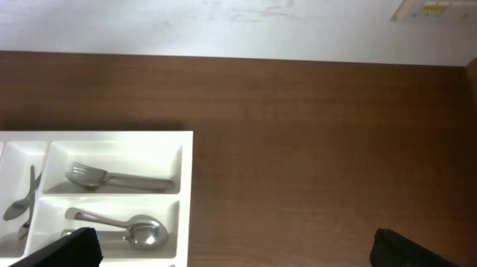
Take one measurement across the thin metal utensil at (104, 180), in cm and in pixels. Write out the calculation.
Physical size ≈ 19.1 cm
Opposite edges: (65, 173), (165, 191)
Size in the image = sqrt((165 - 65)^2 + (191 - 173)^2) = 102 px
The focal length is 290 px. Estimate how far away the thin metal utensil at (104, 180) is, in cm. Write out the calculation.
Distance = focal length * physical size / size in the image = 290 * 19.1 / 102 = 54.3 cm
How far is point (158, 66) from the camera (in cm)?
63.6
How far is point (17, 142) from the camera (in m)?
0.52
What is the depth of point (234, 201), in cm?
53.0
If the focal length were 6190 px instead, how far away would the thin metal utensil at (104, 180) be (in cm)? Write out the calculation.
Distance = focal length * physical size / size in the image = 6190 * 19.1 / 102 = 1159.1 cm
